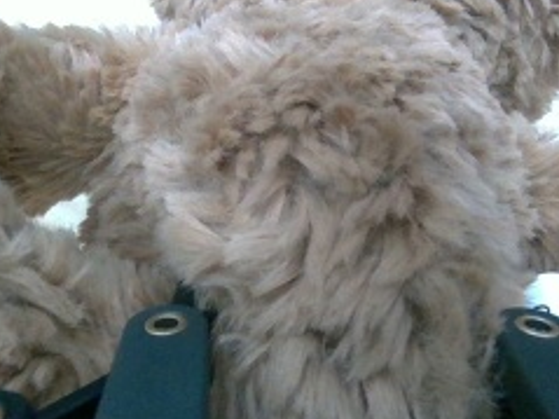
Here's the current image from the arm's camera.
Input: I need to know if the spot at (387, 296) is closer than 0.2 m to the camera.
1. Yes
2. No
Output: 1
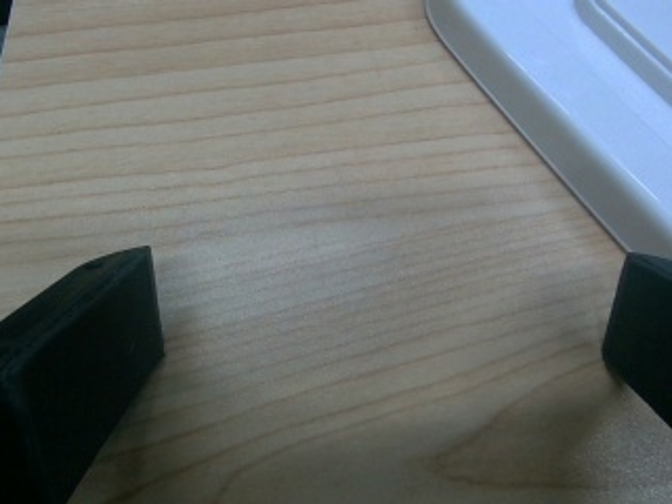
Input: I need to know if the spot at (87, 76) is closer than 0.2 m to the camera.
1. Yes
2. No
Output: 1
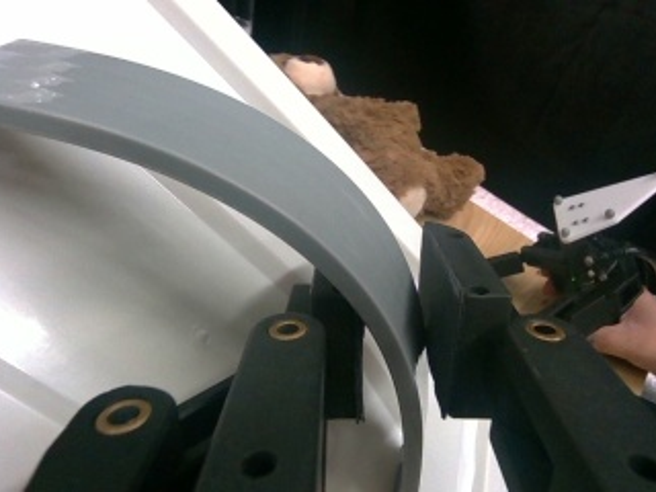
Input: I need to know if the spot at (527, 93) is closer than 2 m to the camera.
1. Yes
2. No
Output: 1
